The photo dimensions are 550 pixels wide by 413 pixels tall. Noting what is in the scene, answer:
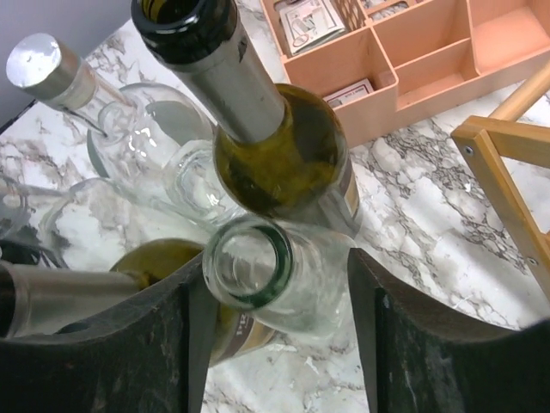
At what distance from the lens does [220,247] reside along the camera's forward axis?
11.5 cm

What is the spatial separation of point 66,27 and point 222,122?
1.632ft

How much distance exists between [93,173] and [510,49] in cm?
47.6

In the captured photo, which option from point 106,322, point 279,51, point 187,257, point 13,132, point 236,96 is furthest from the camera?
point 13,132

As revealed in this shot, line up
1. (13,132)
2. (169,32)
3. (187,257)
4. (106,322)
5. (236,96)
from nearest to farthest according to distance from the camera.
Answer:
(106,322) < (169,32) < (236,96) < (187,257) < (13,132)

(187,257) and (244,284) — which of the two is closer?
(244,284)

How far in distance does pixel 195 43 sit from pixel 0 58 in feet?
1.77

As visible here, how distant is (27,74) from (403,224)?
0.31 meters

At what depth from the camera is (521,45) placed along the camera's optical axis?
0.34 meters

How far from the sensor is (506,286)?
1.033 feet

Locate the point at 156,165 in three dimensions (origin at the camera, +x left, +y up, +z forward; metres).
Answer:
(0.082, 0.029, 0.267)

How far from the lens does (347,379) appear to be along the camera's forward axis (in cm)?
33.3

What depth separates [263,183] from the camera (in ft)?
0.60

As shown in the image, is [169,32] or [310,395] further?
[310,395]

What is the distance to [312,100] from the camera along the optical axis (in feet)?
0.60

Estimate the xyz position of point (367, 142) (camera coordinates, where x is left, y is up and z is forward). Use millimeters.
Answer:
(-96, 66, 381)

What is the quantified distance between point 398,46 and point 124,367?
35.4 centimetres

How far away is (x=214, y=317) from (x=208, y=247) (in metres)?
0.03

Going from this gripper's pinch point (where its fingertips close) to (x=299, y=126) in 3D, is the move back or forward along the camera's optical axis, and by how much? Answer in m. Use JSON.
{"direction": "forward", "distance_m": 0.025}

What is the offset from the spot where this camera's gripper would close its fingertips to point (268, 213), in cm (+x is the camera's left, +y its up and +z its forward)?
(0.8, 1.6, 5.1)

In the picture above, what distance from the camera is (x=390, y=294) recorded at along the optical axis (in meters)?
0.09

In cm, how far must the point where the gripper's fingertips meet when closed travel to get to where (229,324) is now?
6.8

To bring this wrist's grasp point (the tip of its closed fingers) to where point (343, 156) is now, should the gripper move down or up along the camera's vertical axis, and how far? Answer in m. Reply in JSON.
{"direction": "up", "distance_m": 0.047}

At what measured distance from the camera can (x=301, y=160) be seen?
0.18m

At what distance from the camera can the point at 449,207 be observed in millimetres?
344

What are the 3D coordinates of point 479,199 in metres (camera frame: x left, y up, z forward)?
(-0.193, 0.007, 0.338)

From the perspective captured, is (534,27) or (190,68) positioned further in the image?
(534,27)
